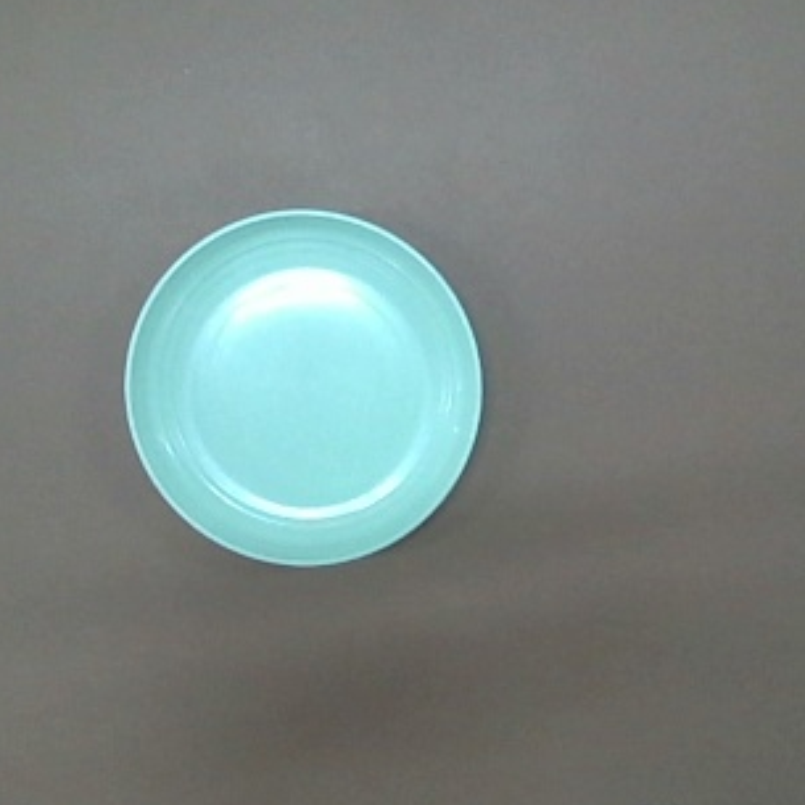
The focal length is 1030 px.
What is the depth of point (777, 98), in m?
0.57
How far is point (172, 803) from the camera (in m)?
0.62
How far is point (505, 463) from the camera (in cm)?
59.9
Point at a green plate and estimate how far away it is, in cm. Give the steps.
Pixel: (307, 391)
Edges: (176, 261), (428, 513)
Apparent size = √((428 − 176)² + (513 − 261)²) = 356 px
Physical size ≈ 19.7 cm
Distance = focal length × physical size ÷ apparent size = 1030 × 19.7 ÷ 356 = 57.0 cm
